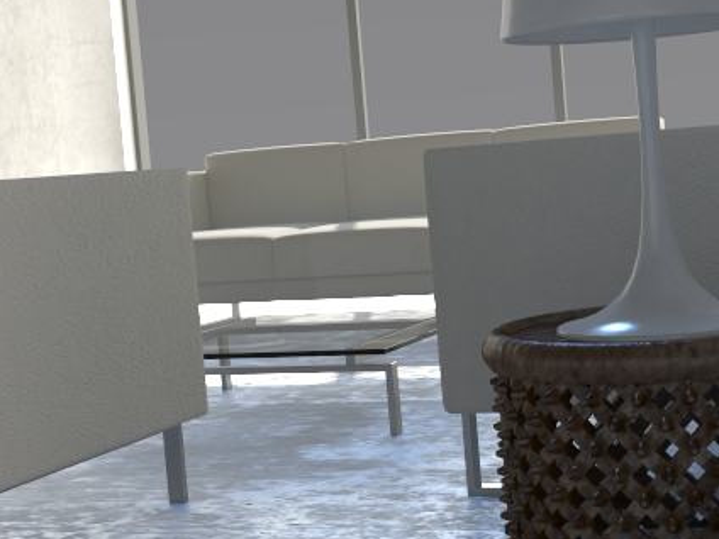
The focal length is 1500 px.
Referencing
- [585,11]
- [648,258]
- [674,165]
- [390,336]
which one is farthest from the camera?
[390,336]

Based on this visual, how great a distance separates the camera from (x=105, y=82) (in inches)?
308

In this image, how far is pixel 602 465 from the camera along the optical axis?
1.69m

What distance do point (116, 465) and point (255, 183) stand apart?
252cm

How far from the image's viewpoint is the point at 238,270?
4.90 metres

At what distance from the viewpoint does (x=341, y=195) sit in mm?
5395

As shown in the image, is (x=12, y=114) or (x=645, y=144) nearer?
(x=645, y=144)

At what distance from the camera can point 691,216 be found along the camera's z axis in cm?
229

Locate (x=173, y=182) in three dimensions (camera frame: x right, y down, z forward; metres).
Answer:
(-0.32, -0.15, 2.60)

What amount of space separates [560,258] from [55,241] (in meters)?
0.78

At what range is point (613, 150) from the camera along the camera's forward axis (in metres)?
2.33

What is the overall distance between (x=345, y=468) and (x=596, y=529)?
1201mm

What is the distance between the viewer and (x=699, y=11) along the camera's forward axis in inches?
65.2

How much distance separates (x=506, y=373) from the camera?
1.78 m

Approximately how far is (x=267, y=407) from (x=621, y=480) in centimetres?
208

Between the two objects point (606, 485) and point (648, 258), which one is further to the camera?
point (648, 258)

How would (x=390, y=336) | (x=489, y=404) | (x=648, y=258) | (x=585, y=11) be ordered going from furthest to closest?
(x=390, y=336) → (x=489, y=404) → (x=648, y=258) → (x=585, y=11)

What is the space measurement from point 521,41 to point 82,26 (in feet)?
20.5

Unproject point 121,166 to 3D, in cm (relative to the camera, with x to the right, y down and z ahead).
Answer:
(-123, -53, 785)

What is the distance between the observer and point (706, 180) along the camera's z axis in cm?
228

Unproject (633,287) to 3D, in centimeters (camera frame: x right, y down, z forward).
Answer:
(34, 2, 183)

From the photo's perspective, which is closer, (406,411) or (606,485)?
(606,485)

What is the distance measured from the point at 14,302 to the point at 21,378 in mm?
111
